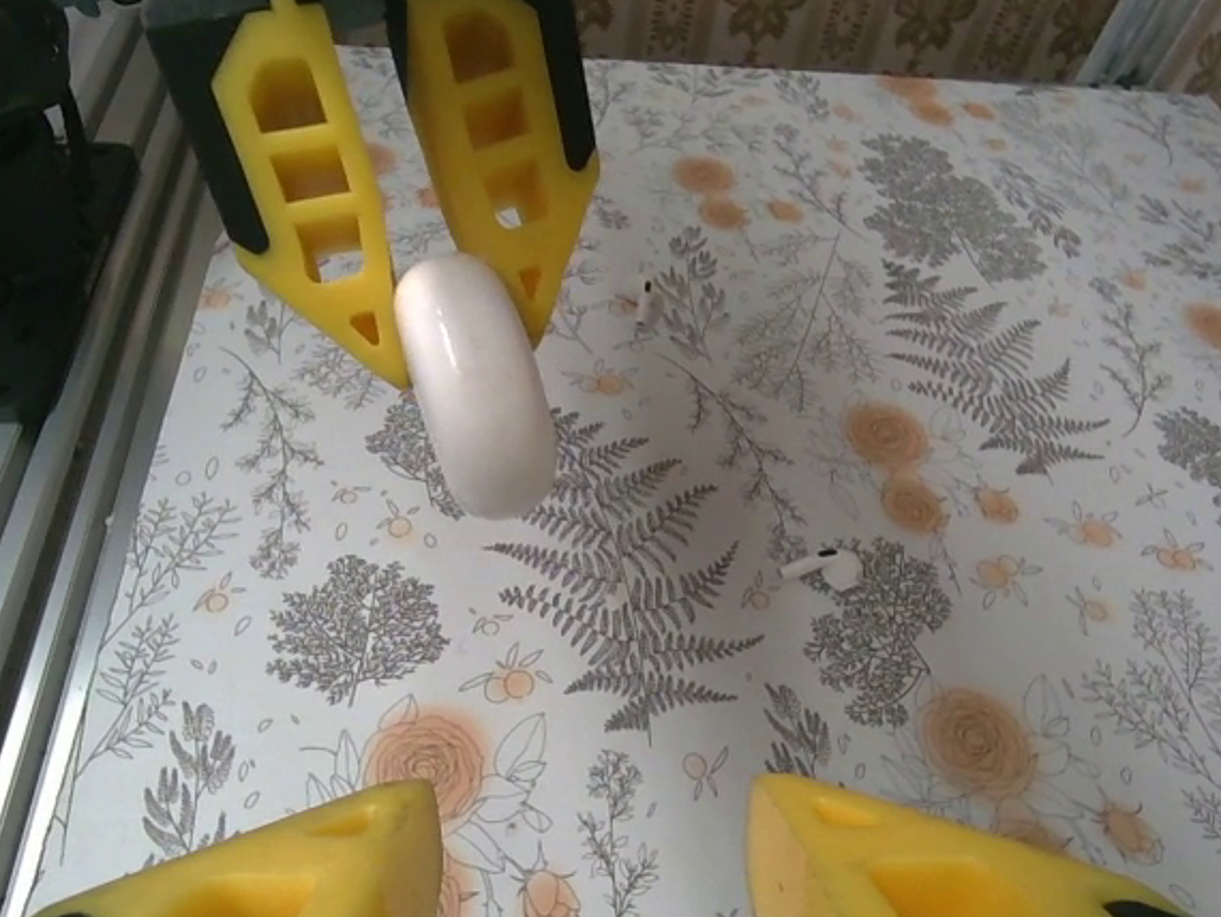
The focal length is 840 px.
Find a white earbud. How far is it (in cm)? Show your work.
Pixel: (842, 568)
Edge pixels: (792, 563), (862, 573)
Size in pixels = √((862 − 792)² + (573 − 563)²) = 71 px
True size ≈ 2.7 cm
Distance from the camera = focal length × true size ÷ size in pixels = 840 × 2.7 ÷ 71 = 31.9 cm
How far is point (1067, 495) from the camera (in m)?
0.376
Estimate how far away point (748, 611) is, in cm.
32.3
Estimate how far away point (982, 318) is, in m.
0.449
